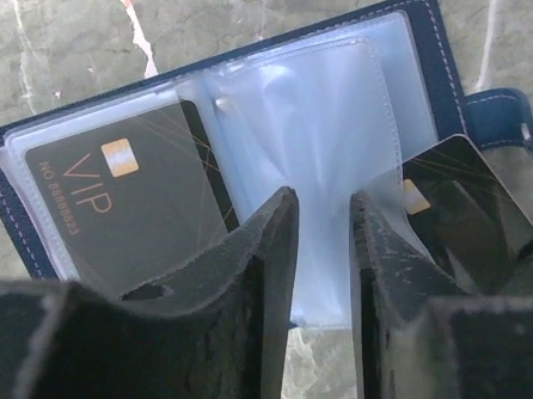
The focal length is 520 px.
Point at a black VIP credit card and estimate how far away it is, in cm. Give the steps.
Location: (128, 177)
Edge pixels: (57, 229), (217, 169)
Size in pixels = √((217 - 57)² + (229 - 169)²) = 171 px
Real size ≈ 5.4 cm
Distance from the camera = focal length · real size / size in pixels = 520 · 5.4 / 171 = 16.4 cm
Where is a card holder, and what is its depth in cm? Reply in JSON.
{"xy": [378, 45], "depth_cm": 16.5}
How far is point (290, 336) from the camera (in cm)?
19.6
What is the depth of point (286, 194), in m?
0.145
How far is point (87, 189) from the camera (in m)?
0.162
